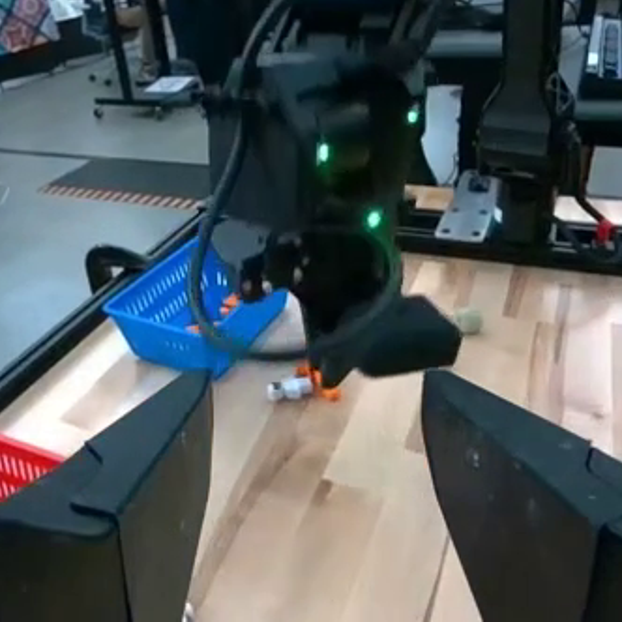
If someone blew on the blue basket @ [186, 353] from the side facing away from the middle of the photo, which way would it drift in the image, right or left?
right
Does the right half of the photo contain more or less of the blue basket @ [186, 353] than the left half?
less
